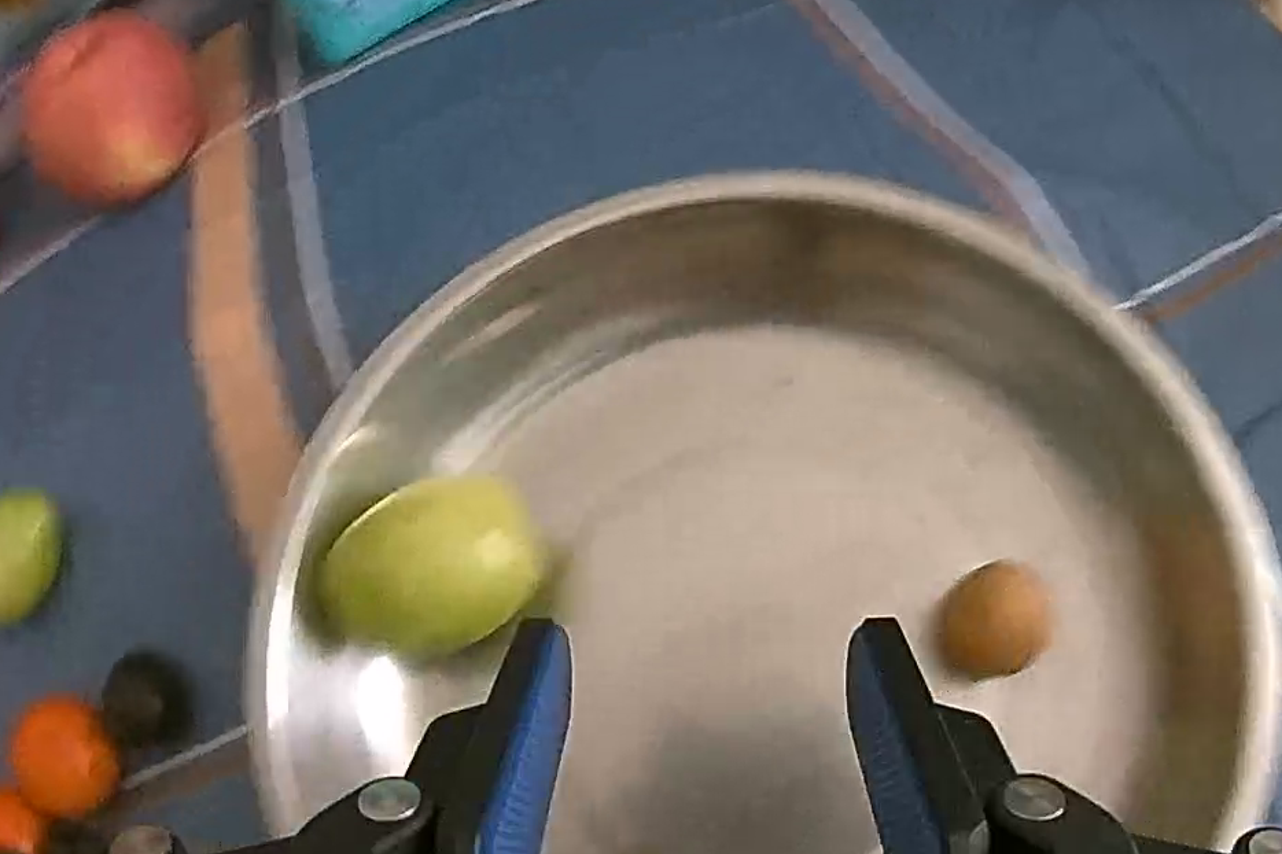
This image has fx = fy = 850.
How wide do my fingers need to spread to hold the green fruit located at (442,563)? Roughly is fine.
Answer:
Looks like 4 cm.
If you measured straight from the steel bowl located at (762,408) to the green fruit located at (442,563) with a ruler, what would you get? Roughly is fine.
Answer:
Straight line: 9 cm.
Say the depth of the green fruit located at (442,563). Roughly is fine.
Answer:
Approximately 17 cm.
